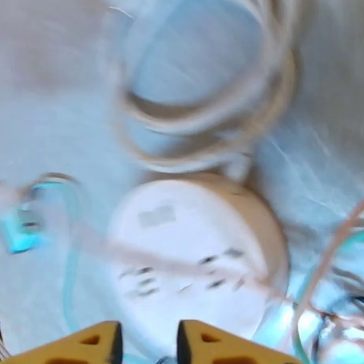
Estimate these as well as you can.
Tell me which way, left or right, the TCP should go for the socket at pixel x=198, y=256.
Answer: right
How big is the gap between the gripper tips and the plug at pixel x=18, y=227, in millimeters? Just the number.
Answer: 239
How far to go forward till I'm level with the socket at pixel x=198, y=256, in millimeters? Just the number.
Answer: 57
